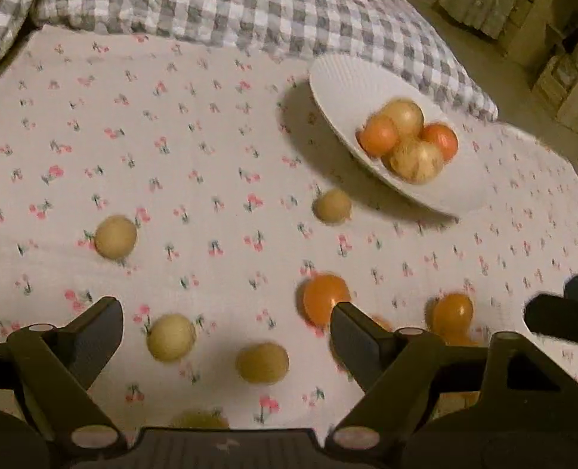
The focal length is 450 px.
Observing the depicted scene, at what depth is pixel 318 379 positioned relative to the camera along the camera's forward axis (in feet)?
0.879

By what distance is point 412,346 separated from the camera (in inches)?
3.85

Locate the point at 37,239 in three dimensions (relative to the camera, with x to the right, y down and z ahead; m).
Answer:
(-0.163, 0.005, 0.258)

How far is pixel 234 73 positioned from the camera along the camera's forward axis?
1.444ft

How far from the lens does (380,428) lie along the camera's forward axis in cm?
6.8

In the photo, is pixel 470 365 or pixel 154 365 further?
pixel 154 365

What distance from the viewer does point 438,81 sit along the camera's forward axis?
55.0 centimetres

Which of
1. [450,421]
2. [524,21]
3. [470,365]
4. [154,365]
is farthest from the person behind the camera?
[524,21]

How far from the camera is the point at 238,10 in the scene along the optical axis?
45.4 cm

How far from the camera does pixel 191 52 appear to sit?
1.454ft

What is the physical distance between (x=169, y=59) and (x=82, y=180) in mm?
185

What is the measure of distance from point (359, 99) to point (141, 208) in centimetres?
26.2

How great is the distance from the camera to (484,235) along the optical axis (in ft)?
1.394

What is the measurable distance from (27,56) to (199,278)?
30.0 centimetres

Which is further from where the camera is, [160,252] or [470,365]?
[160,252]

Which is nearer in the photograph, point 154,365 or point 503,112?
point 154,365

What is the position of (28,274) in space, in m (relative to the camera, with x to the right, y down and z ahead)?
(-0.159, 0.027, 0.240)

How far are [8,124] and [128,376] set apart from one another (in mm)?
234

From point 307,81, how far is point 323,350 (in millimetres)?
314

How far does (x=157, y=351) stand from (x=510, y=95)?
2.056 meters

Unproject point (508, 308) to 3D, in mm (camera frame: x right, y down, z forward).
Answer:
(202, 70, 369)

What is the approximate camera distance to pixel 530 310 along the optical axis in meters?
0.184

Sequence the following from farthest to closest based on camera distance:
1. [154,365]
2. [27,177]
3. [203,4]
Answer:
1. [203,4]
2. [27,177]
3. [154,365]
